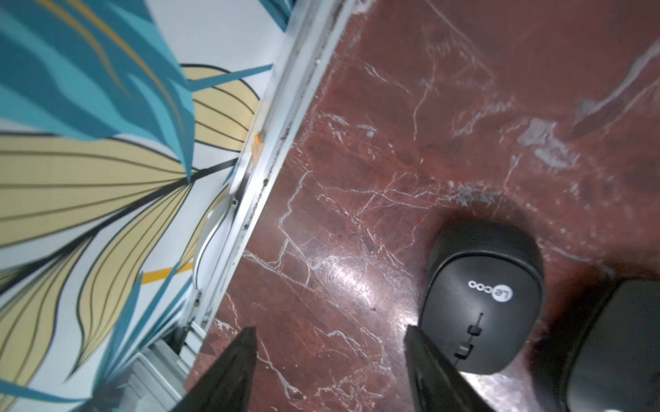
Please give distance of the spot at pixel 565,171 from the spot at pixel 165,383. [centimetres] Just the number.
46
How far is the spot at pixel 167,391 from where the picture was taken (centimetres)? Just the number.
31
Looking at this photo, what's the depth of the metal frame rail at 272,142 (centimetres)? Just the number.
21
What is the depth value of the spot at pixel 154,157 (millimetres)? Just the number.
176
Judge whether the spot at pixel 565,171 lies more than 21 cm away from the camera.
No.
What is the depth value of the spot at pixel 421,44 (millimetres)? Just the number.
143
